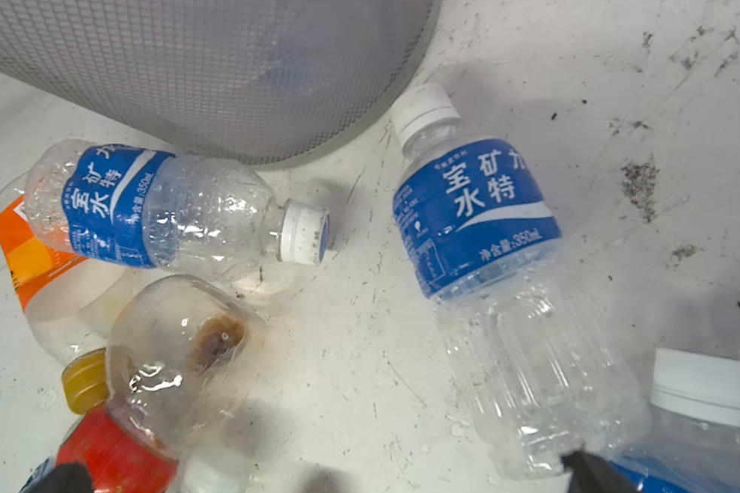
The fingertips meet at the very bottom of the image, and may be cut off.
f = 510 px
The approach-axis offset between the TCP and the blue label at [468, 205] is 0.120 metres.
